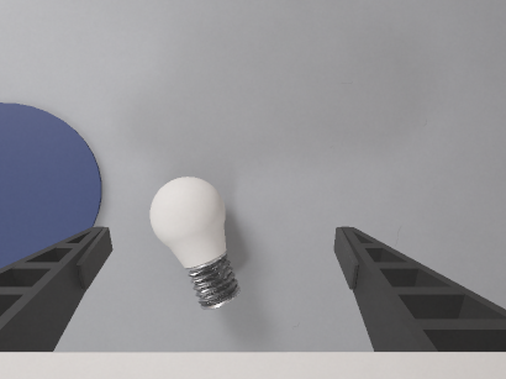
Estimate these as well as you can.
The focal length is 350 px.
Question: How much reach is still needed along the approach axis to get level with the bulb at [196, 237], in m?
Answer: around 0.038 m

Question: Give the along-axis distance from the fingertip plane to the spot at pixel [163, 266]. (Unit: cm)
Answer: around 6.0 cm

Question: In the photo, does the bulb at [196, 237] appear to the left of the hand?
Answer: yes

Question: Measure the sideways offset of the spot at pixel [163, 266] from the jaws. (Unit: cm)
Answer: 4.3 cm to the left

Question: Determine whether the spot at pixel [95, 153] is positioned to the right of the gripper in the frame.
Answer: no

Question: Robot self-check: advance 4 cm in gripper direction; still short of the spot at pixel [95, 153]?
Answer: yes

